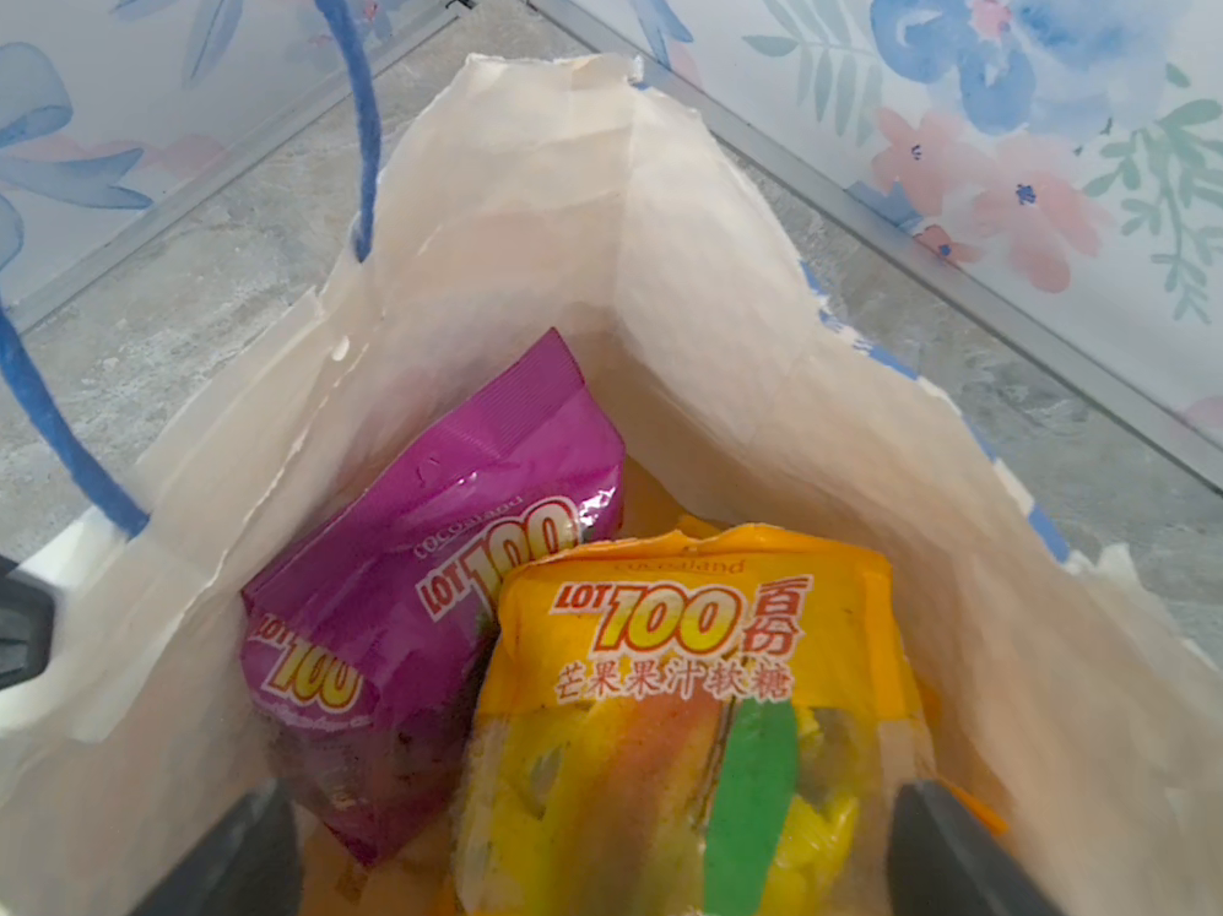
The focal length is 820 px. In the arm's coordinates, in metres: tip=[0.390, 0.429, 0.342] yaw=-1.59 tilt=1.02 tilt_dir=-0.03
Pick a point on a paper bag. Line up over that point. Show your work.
Paper bag: at (628, 259)
Going straight down, the gripper lands at: (603, 873)
Gap right in the picture: about 0.007 m
Gap up in the picture: about 0.173 m
Picture right, in the arm's axes = (cos(yaw), sin(yaw)) = (cos(-1.59), sin(-1.59)) = (-0.019, -1.000)
Picture up, in the arm's axes = (-sin(yaw), cos(yaw)) = (1.000, -0.019)
Move = gap right * picture right + gap up * picture up = 0.007 * (-0.019, -1.000) + 0.173 * (1.000, -0.019) = (0.173, -0.010) m
New position = tip + move = (0.390, 0.429) + (0.173, -0.010) = (0.563, 0.419) m
Length of the move = sqrt(0.173^2 + (-0.010)^2) = 0.173 m
Lined up to begin with (within 0.02 m)? 0.173 >= 0.02, so no
